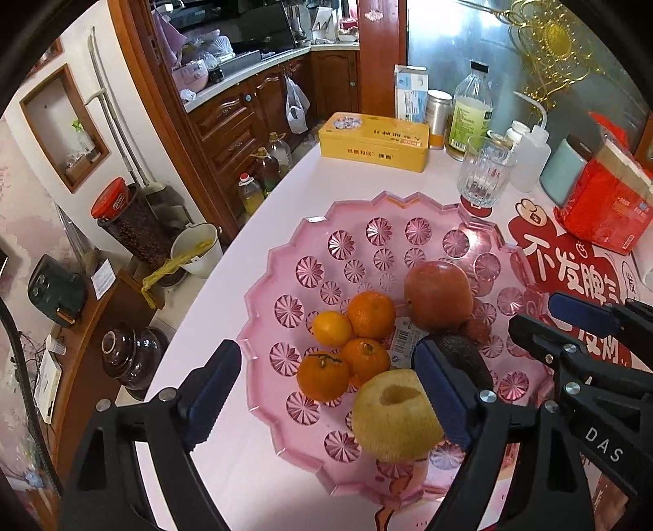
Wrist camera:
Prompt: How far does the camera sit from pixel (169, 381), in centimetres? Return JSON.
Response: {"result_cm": 22.8}

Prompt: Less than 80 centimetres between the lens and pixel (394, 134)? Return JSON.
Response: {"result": true}

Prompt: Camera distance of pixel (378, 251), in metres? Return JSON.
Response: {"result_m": 0.257}

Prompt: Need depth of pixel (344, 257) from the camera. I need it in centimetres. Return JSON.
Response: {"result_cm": 25.0}

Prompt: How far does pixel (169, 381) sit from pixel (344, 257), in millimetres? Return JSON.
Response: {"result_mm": 241}

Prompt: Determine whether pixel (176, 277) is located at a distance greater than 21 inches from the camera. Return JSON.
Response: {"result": true}

